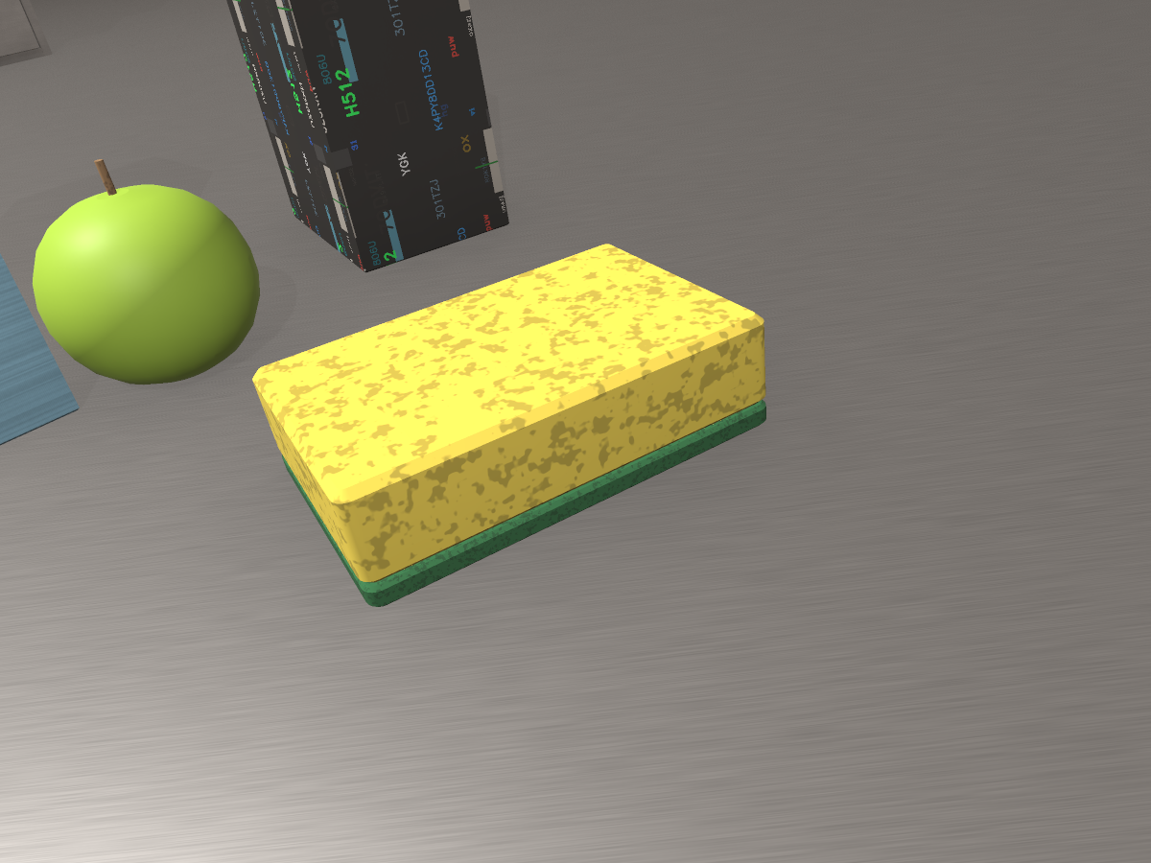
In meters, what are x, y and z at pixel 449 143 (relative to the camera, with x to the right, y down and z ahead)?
(-0.049, -0.112, 0.348)

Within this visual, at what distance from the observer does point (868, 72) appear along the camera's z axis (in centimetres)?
50.6

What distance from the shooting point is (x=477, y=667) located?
0.17m

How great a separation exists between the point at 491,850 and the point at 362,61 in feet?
0.90

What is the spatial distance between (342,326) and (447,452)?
148mm

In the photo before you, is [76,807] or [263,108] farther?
[263,108]

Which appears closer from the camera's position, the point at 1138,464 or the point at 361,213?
the point at 1138,464

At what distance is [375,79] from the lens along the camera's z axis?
32.4cm

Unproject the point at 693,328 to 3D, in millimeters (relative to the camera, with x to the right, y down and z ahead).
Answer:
(28, -24, 210)

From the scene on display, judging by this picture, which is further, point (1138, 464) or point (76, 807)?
point (1138, 464)

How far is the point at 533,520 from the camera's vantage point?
0.656 ft

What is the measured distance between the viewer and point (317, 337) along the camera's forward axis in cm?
30.8

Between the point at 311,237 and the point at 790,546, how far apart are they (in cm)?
28.7

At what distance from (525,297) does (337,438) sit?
0.07m

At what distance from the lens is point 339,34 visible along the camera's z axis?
31.1 centimetres

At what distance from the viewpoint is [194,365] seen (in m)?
0.28

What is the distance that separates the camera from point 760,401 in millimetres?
225
